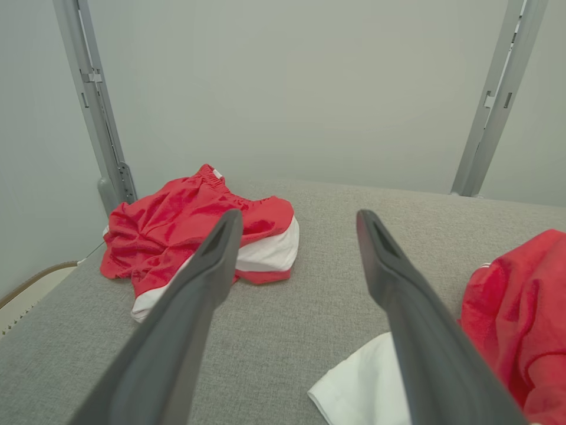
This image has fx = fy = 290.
the spot at (462, 258) compared to the spot at (361, 396), nearer:
the spot at (361, 396)
distance from the spot at (506, 285) to the spot at (292, 408):
18.0cm
camera range to the spot at (506, 285):
21.1cm
the spot at (292, 408) z distance from camera:
19.8cm
range to the spot at (461, 69):
61.1cm
the spot at (316, 394) depth (from camera):
20.0cm
